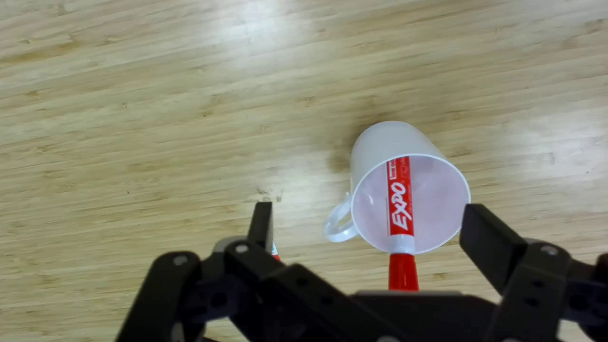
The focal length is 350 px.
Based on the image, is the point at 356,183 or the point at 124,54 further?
the point at 124,54

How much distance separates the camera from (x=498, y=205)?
30.5 cm

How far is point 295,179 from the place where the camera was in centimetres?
31.3

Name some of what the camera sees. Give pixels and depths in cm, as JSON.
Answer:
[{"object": "table", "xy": [143, 143], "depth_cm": 31.0}, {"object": "marker", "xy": [401, 219], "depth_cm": 22.7}, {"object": "cup", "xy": [392, 139], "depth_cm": 23.8}]

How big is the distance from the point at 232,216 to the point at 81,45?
0.622ft

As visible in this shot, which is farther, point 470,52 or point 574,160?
point 574,160

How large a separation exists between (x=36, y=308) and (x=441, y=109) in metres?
0.496

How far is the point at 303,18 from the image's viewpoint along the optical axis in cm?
25.6

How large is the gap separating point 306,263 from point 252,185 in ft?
0.330

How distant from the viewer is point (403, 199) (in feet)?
0.759

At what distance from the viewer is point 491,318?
79mm

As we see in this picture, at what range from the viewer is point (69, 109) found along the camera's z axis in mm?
303

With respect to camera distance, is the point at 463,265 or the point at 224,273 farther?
the point at 463,265

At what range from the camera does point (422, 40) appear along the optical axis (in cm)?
25.5

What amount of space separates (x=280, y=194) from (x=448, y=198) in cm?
14.9

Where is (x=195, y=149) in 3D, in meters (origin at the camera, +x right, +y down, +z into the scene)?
(-0.096, -0.020, 0.309)

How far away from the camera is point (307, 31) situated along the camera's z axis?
260mm

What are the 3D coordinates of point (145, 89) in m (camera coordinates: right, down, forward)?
(-0.132, -0.070, 0.289)
